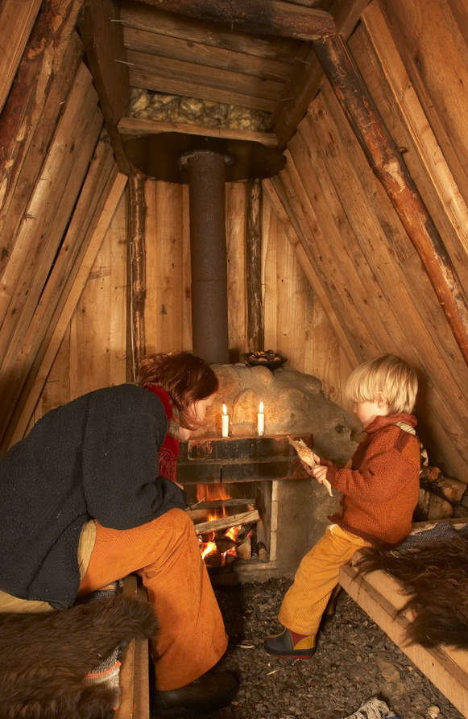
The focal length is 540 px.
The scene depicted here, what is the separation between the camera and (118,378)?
389cm

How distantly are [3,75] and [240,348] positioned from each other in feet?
7.97

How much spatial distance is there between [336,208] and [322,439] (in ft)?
4.17

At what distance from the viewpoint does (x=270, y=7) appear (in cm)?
213

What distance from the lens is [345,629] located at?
2430 millimetres

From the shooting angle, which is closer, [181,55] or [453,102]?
[453,102]

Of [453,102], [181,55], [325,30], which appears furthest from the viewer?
[181,55]

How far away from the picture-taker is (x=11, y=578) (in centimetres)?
152

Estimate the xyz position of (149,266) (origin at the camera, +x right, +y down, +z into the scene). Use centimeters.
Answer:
(-56, -62, 383)

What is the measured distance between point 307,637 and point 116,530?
3.53 ft

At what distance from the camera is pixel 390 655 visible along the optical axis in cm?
220

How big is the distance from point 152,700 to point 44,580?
733 mm

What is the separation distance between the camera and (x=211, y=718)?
188 centimetres

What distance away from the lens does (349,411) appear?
3653 millimetres

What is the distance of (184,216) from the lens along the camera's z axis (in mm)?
3903

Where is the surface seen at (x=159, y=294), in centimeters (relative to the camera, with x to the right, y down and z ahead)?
(-51, -43, 385)

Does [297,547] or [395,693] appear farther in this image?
[297,547]

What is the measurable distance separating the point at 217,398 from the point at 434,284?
1261 mm

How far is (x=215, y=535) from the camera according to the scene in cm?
288

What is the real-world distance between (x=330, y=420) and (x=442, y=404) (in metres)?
0.67

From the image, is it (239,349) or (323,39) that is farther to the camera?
(239,349)

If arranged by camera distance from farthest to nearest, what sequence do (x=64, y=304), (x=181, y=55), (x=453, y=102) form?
(x=64, y=304), (x=181, y=55), (x=453, y=102)

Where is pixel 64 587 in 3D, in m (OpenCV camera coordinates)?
(-0.49, 0.67, 1.57)
